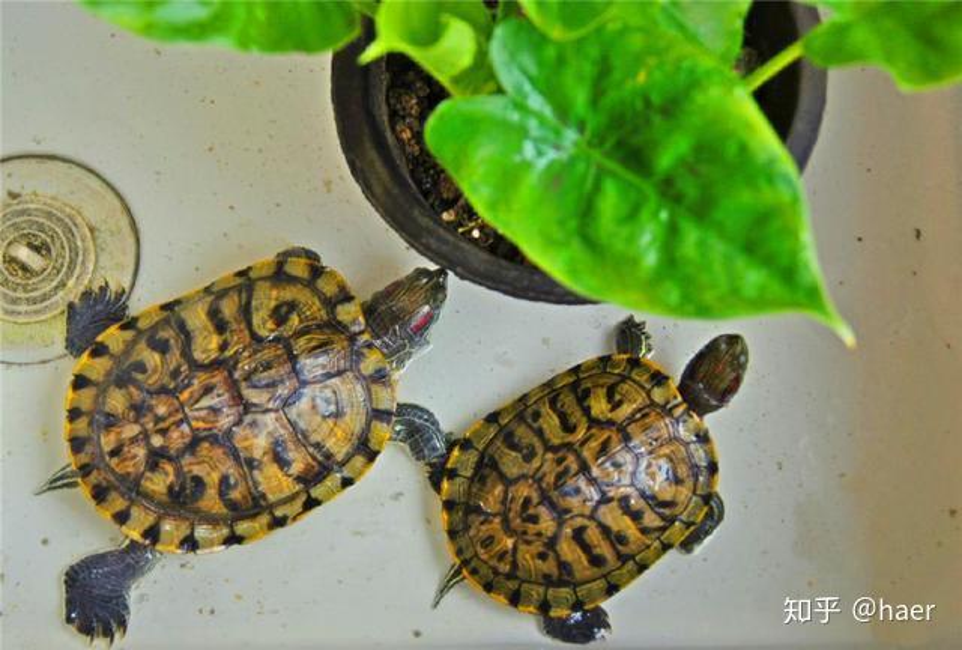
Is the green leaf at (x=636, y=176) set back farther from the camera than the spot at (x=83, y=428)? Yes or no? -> no
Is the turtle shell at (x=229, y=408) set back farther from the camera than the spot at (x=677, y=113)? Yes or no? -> yes
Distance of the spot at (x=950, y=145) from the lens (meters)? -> 0.780 m
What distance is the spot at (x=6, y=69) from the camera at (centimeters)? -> 76.8 cm
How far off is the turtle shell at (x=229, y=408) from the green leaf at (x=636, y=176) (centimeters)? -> 31.1 cm
